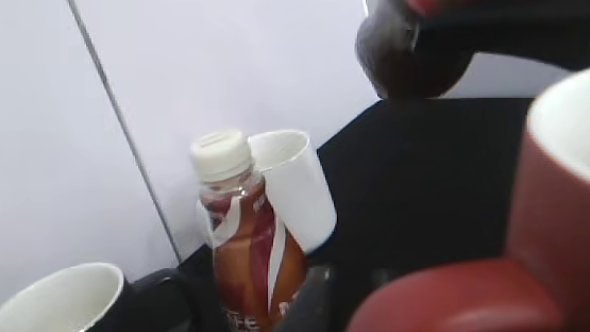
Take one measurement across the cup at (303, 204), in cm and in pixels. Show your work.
True size ≈ 11.5 cm
Opposite edges: (275, 130), (319, 246)
Apparent size = √((319 − 275)² + (246 − 130)²) = 124 px
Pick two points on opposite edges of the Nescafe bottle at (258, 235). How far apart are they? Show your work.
True size ≈ 4.2 cm
Opposite edges: (212, 247), (286, 229)
Apparent size = √((286 − 212)² + (247 − 229)²) = 76 px
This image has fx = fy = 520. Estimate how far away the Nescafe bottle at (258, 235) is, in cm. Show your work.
Distance from the camera = focal length × true size / apparent size = 520 × 4.2 / 76 = 28.7 cm
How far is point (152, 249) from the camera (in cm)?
44.7
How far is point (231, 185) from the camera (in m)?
0.277
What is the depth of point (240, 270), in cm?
28.8
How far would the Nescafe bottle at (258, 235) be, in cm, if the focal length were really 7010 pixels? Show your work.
Distance from the camera = focal length × true size / apparent size = 7010 × 4.2 / 76 = 387.4 cm
